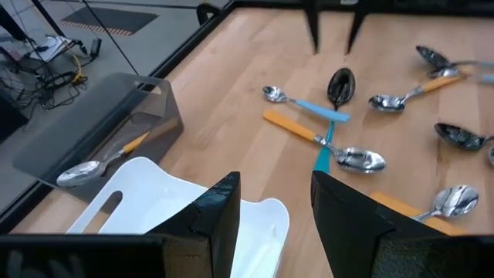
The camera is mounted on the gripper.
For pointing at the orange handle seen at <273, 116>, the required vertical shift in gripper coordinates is down.
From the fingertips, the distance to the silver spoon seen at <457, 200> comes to 10.0 in.
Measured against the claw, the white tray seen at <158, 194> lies left.
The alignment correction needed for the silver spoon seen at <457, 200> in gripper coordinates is 8.0 in right and 3.5 in down.
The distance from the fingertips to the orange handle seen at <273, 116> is 11.5 in.
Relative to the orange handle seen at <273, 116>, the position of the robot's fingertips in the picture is lower.
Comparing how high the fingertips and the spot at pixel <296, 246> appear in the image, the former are higher.
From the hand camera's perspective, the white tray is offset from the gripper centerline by 4.5 in down.
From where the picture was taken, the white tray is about 12.4 in away.
